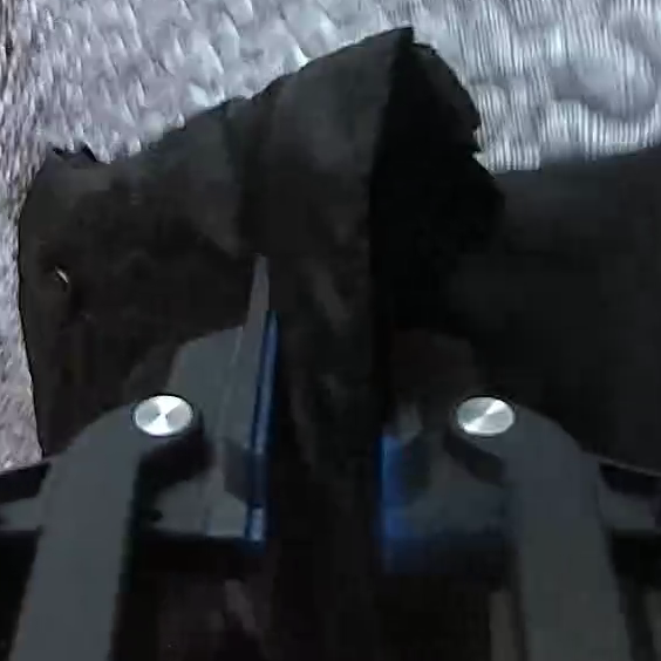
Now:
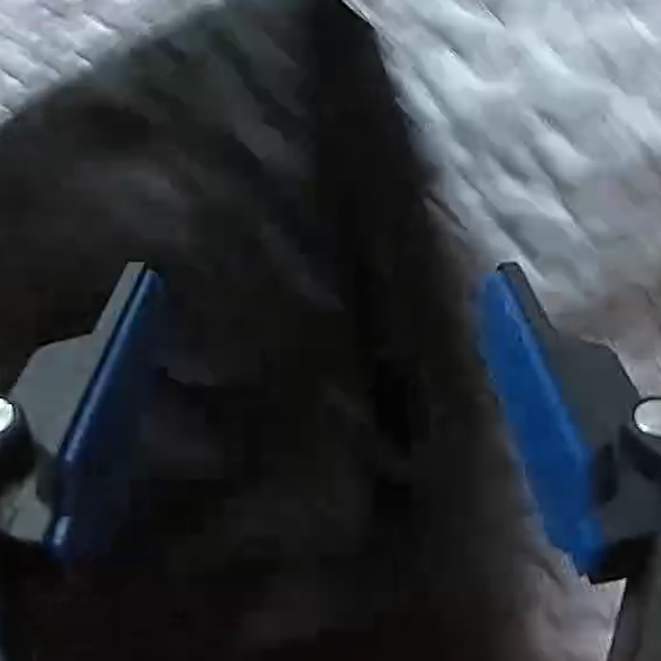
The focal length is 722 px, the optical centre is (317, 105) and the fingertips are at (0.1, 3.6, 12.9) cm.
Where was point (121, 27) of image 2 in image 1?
out of view
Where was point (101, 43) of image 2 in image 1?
[349, 1]
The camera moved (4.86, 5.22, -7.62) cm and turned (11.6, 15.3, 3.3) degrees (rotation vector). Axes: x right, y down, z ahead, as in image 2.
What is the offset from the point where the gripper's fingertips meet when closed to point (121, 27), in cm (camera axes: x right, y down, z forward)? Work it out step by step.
In image 1: out of view, so can't triangulate
Estimated depth ≈ 34.9 cm
Right of the camera ≈ -9.8 cm
Down from the camera ≈ -3.9 cm
Offset = (right, down, depth) − fingertips = (-9.8, -3.9, 34.9) − (0.1, 3.6, 12.9) = (-9.9, -7.5, 22.0) cm
Between the fingers? no
